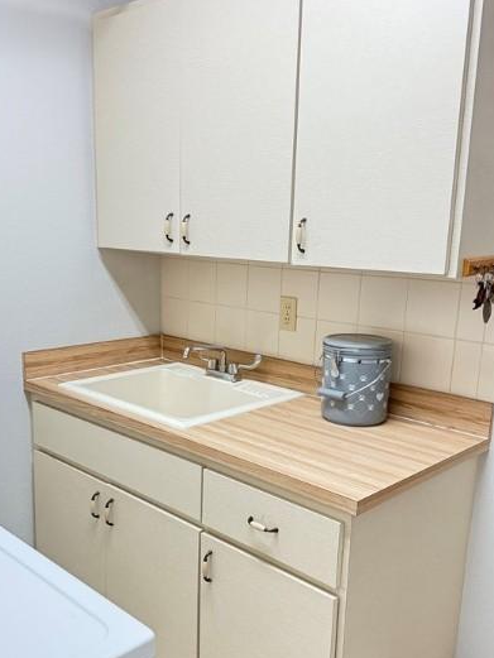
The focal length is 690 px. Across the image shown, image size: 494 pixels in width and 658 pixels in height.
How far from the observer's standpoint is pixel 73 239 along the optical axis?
91.6 inches

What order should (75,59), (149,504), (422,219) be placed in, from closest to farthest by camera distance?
(422,219)
(149,504)
(75,59)

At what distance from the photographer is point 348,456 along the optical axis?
1.65 meters

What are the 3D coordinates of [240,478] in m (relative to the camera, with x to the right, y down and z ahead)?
(-0.02, 0.36, 1.63)

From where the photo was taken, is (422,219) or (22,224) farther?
(22,224)

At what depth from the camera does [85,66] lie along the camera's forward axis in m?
2.29

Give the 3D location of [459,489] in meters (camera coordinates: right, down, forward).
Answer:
(0.56, 0.43, 1.83)

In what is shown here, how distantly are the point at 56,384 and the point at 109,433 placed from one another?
34 cm

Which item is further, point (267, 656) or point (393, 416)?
point (393, 416)

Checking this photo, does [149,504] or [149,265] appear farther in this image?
[149,265]

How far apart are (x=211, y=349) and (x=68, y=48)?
1.07 m

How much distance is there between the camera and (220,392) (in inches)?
90.6

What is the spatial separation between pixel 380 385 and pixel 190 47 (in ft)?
3.57

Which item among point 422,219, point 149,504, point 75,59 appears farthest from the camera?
point 75,59

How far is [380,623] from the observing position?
159cm

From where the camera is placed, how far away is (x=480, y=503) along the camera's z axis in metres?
1.90

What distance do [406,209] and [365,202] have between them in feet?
0.34

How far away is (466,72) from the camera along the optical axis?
4.98 ft

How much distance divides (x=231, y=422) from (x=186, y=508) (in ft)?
0.87

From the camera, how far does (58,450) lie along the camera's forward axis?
86.1 inches

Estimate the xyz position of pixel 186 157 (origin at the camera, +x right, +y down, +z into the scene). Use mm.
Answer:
(-179, -500, 2053)

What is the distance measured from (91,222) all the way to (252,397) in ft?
2.68

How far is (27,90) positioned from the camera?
2.14m
